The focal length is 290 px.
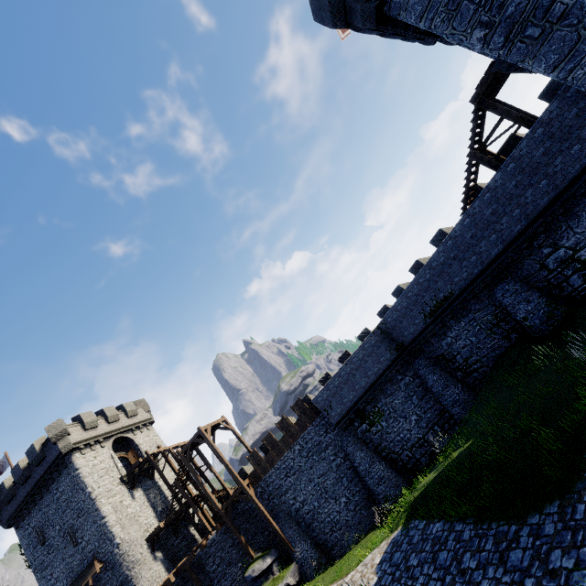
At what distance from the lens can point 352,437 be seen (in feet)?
74.8

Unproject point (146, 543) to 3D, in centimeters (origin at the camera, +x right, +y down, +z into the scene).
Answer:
(-1241, 2115, 2475)

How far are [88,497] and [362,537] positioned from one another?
23.4 meters

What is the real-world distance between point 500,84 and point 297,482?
95.9 feet

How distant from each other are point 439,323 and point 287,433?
49.3 feet

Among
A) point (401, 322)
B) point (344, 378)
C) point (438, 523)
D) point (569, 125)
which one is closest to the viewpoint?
point (438, 523)

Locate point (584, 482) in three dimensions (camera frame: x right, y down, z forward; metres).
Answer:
(6.55, 4.24, 6.58)

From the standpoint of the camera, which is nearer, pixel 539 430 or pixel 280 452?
pixel 539 430

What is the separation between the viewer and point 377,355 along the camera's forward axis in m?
22.8

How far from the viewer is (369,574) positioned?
37.0 feet

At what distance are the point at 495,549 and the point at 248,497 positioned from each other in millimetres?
21267

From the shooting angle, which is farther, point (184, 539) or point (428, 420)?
point (184, 539)

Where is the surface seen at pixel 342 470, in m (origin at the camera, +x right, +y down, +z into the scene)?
(3.90, 13.85, 22.91)

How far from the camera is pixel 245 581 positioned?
22422mm

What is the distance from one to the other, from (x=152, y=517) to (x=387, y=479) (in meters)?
22.3

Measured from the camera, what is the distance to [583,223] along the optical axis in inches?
509

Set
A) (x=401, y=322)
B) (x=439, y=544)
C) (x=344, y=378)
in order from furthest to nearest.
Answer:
(x=344, y=378) → (x=401, y=322) → (x=439, y=544)

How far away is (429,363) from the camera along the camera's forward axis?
2128 centimetres

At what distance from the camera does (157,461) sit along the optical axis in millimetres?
29141

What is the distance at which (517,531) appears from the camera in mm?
7082

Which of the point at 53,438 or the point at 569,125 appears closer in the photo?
the point at 569,125

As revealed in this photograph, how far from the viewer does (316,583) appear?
1898 centimetres

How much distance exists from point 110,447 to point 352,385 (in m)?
25.9
